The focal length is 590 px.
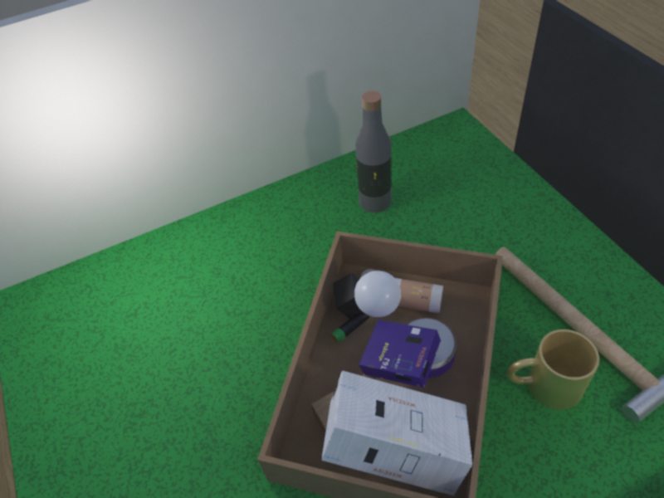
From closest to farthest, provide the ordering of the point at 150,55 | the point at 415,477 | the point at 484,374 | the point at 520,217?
the point at 415,477
the point at 484,374
the point at 150,55
the point at 520,217

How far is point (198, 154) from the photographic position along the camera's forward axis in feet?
3.373

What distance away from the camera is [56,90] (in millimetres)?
843

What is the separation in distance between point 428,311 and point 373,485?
301 mm

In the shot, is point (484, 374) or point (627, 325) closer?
point (484, 374)

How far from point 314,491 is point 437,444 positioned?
0.180 metres

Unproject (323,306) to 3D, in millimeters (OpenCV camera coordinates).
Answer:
(-13, 89, 911)

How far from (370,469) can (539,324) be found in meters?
0.362

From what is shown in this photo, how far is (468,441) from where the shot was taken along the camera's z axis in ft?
2.347

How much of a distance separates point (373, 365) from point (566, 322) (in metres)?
0.313

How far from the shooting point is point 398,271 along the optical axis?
3.221ft

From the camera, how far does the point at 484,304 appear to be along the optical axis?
92.9 centimetres

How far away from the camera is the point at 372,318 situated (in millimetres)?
929

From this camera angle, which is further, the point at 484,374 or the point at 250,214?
the point at 250,214

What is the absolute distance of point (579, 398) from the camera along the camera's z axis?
0.805m

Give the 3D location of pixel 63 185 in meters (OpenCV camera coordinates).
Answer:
(-0.430, -0.102, 0.949)

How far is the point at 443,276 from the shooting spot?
3.151 ft

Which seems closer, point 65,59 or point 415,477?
point 415,477

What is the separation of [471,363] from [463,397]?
0.057 m

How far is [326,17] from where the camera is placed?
0.959m

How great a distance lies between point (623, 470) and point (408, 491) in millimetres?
290

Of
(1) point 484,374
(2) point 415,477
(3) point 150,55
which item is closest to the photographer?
(2) point 415,477

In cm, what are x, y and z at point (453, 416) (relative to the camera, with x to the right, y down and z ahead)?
(15.3, 21.0, 74.5)
